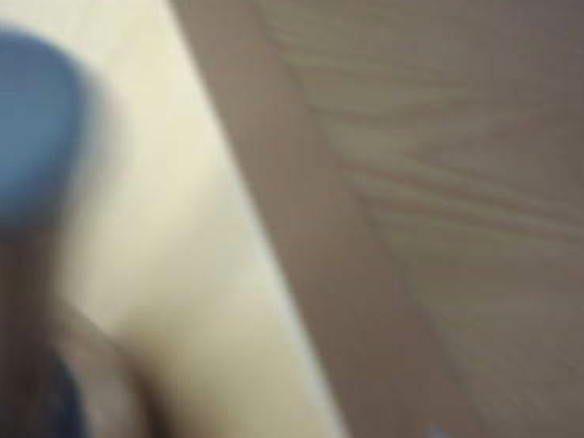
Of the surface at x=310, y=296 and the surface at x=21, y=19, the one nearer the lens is the surface at x=310, y=296.
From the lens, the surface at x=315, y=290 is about 14 centimeters away.
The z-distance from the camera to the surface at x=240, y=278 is 15 centimeters.
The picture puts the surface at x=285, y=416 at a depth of 14 centimeters.
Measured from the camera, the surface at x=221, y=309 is 16 centimeters away.
